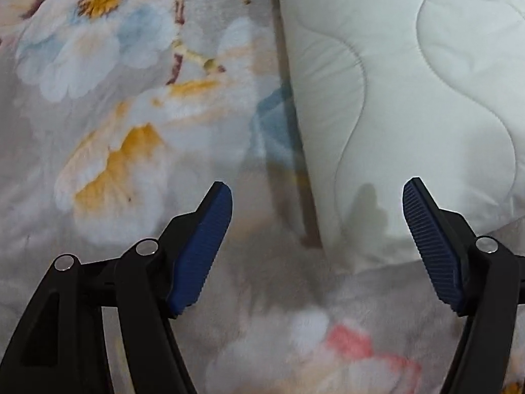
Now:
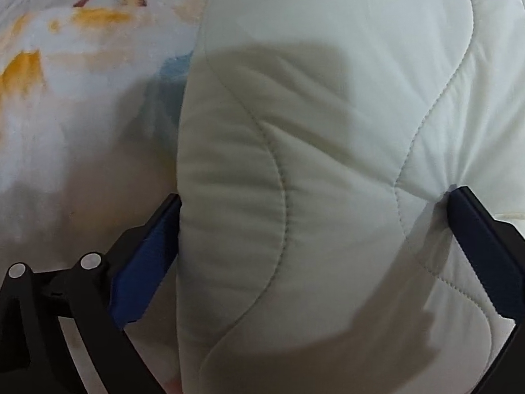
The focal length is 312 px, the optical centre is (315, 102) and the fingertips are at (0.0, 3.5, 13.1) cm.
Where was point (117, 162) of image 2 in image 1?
[245, 181]
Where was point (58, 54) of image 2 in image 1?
[168, 121]
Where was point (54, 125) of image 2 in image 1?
[185, 171]
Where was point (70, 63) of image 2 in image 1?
[182, 124]
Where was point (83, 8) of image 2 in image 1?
[175, 84]
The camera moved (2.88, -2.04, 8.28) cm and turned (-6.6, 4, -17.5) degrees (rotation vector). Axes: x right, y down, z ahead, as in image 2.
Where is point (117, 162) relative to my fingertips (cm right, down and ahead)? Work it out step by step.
Same point in image 1: (245, 181)
Lens distortion: too large to triangulate
Depth ≈ 14.4 cm
Right of the camera ≈ -10.9 cm
Down from the camera ≈ 3.3 cm
From the fingertips = (right, down, depth) - fingertips = (-10.9, 3.3, 14.4) - (0.0, 3.5, 13.1) = (-10.9, -0.2, 1.3) cm
Between the fingers? no
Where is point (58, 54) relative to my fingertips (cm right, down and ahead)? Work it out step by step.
Same point in image 1: (168, 121)
Lens distortion: too large to triangulate
Depth ≈ 14.5 cm
Right of the camera ≈ -16.2 cm
Down from the camera ≈ -3.1 cm
From the fingertips = (right, down, depth) - fingertips = (-16.2, -3.1, 14.5) - (0.0, 3.5, 13.1) = (-16.2, -6.6, 1.4) cm
Between the fingers? no
